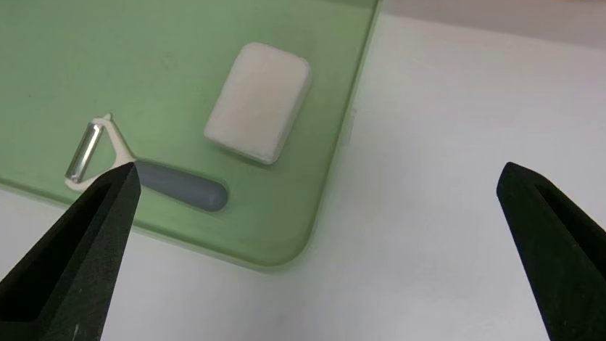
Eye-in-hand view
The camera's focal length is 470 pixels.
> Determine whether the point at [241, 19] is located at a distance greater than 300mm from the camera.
yes
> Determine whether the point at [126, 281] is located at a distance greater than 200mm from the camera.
yes
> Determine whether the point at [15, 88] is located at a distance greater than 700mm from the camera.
no
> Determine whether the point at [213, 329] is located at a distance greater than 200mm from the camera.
yes
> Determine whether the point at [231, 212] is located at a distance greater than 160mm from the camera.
yes
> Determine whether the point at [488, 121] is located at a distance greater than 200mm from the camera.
yes
